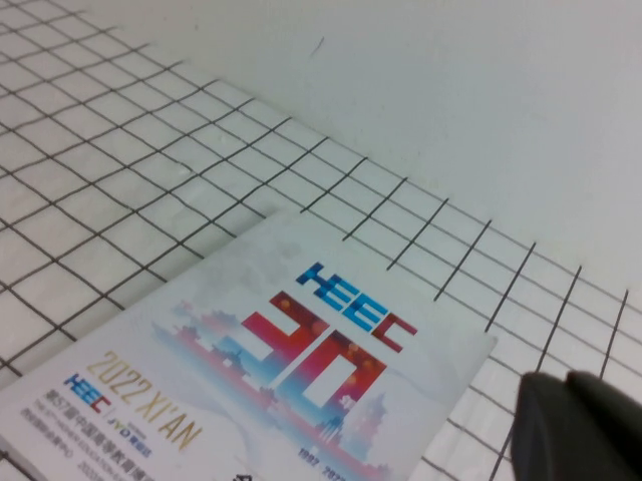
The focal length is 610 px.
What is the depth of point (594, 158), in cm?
54.3
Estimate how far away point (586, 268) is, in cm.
60.0
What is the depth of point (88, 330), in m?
0.410
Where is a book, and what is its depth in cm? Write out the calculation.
Pixel: (286, 361)
Endpoints: (69, 347), (492, 347)
Size in the image = 492 - 69 = 423 px
Physical size: about 30.1 cm
Depth = focal length * physical size / size in the image = 610 * 30.1 / 423 = 43.4 cm
